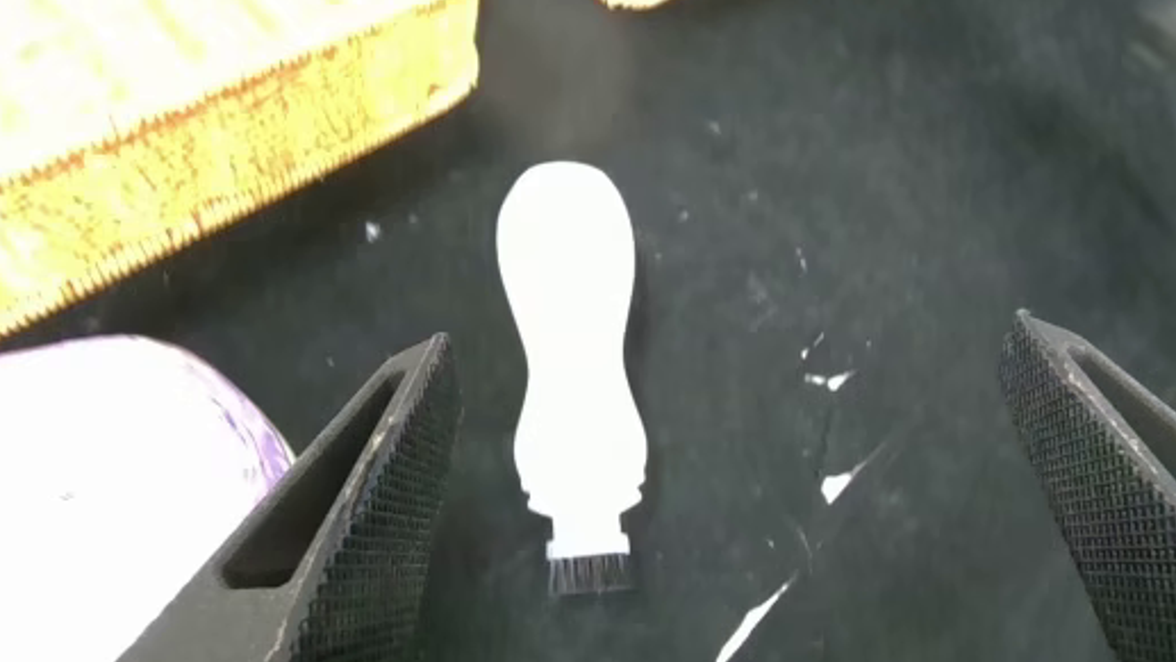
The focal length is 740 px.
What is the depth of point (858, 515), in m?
0.28
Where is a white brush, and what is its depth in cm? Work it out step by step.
Pixel: (565, 237)
Edge pixels: (561, 162), (586, 593)
Size in pixels = √((586 - 561)² + (593 - 162)²) = 432 px
Physical size ≈ 15.0 cm
Depth = focal length · physical size / size in pixels = 740 · 15.0 / 432 = 25.7 cm
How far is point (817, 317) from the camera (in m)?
0.31
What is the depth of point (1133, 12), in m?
0.47
